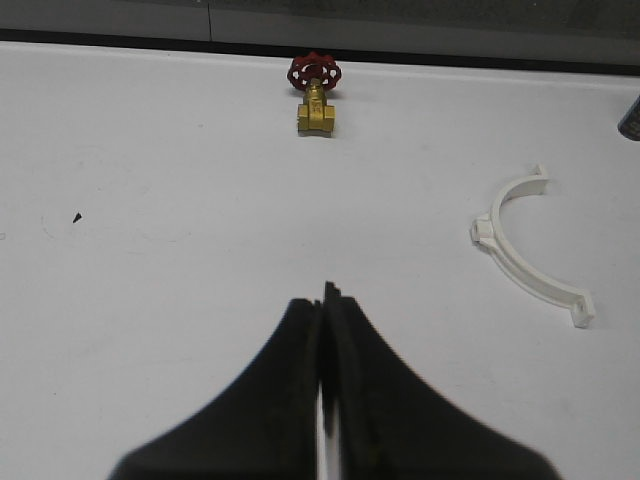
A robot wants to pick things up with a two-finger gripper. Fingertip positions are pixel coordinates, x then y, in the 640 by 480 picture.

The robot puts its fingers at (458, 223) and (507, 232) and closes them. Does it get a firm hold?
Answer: Yes

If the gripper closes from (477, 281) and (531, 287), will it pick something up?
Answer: No

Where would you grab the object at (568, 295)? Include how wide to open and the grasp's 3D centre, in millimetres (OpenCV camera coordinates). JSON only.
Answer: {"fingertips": [[458, 230], [508, 235]], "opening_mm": 41, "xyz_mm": [134, 12, 404]}

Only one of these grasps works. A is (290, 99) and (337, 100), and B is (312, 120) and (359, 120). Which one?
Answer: A

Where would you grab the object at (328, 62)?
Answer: [[293, 98], [335, 101]]

